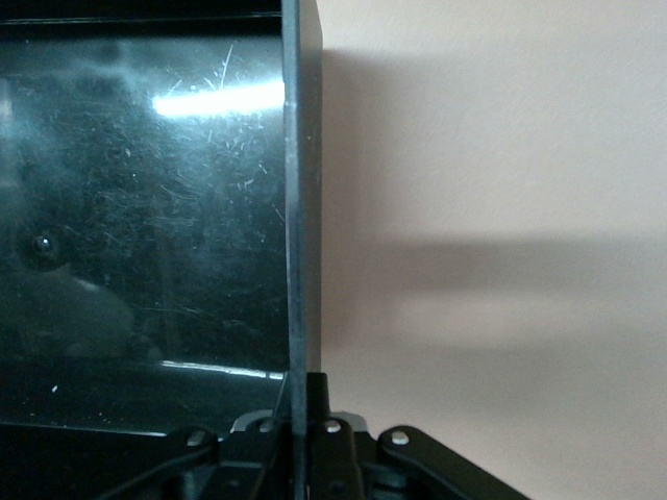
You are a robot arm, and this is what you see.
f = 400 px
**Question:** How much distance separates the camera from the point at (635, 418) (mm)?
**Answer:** 221

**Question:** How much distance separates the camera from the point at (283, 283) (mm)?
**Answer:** 210

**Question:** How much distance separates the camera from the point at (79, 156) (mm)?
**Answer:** 205

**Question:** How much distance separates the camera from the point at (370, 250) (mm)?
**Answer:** 228

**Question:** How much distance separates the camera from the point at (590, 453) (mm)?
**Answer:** 229

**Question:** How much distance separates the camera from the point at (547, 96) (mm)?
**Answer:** 200

